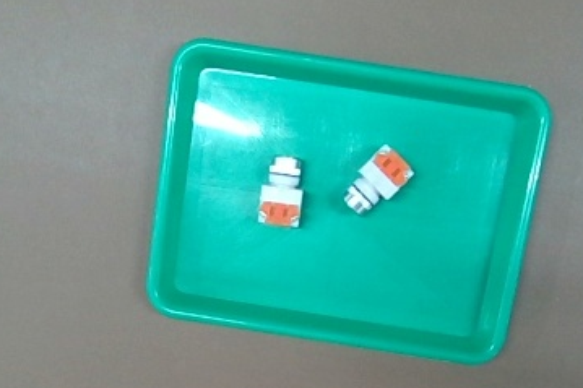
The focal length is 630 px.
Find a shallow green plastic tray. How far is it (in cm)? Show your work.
Location: (416, 275)
Endpoints: (159, 174), (527, 229)
Span in pixels = √((527 - 159)² + (229 - 174)²) = 372 px
True span ≈ 33.6 cm
Distance = focal length × true span / span in pixels = 630 × 33.6 / 372 = 56.9 cm
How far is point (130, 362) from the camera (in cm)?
62.5
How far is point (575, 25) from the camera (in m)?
0.556
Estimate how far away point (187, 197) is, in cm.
59.5
